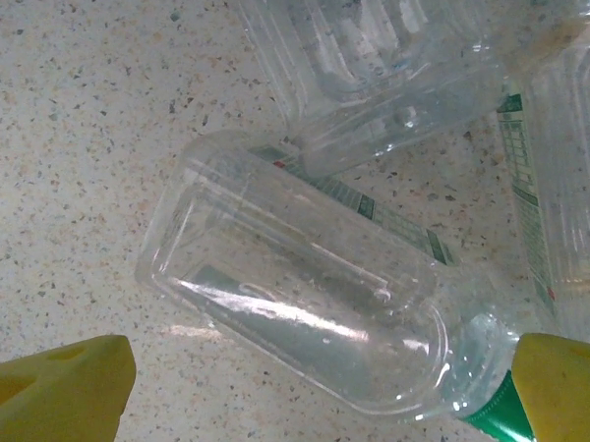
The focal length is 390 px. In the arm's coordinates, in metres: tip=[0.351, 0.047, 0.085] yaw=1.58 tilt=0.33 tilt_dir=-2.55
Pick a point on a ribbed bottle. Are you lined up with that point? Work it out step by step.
Ribbed bottle: at (383, 59)
Spot straight below the gripper: (334, 316)
Offset right in the image ≈ 0.012 m
Offset up in the image ≈ 0.080 m
Image right, in the arm's axes = (cos(yaw), sin(yaw)) = (cos(1.58), sin(1.58)) = (-0.009, 1.000)
Image up, in the arm's axes = (-sin(yaw), cos(yaw)) = (-1.000, -0.009)
Move = offset right × image right + offset up × image up = 0.012 × (-0.009, 1.000) + 0.080 × (-1.000, -0.009) = (-0.080, 0.011) m
New position = tip + move = (0.351, 0.047) + (-0.080, 0.011) = (0.271, 0.058) m
Length of the move = √((-0.080)² + 0.011²) = 0.081 m
Lined up (within 0.02 m)? 0.081 ≥ 0.02, so no
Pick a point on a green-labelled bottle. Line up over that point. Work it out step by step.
Green-labelled bottle: at (565, 196)
Spot straight below the gripper: (334, 316)
Offset right in the image ≈ 0.079 m
Offset up in the image ≈ 0.028 m
Image right, in the arm's axes = (cos(yaw), sin(yaw)) = (cos(1.58), sin(1.58)) = (-0.009, 1.000)
Image up, in the arm's axes = (-sin(yaw), cos(yaw)) = (-1.000, -0.009)
Move = offset right × image right + offset up × image up = 0.079 × (-0.009, 1.000) + 0.028 × (-1.000, -0.009) = (-0.029, 0.079) m
New position = tip + move = (0.351, 0.047) + (-0.029, 0.079) = (0.322, 0.126) m
Length of the move = √((-0.029)² + 0.079²) = 0.084 m
Lined up before moving (within 0.02 m)? 0.084 ≥ 0.02, so no
